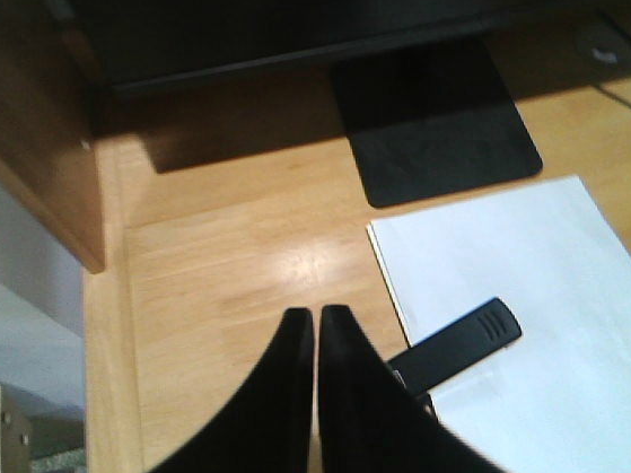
Between point [604, 238] and the paper located at [543, 311], the distance is 91 mm.
From the look of it, point [342, 264] is 494 mm from the camera.
Straight-line distance, point [245, 10] to point [342, 264]: 230 mm.
Of the stapler located at [458, 347] and point [285, 213], the lower depth value goes to the stapler located at [458, 347].
Of the paper located at [543, 311] and point [123, 11], the camera is closer to point [123, 11].
Of point [245, 10] and point [114, 233], the one sitting further away is point [114, 233].
From the viewpoint of this photo, point [185, 217] is 524 mm away.
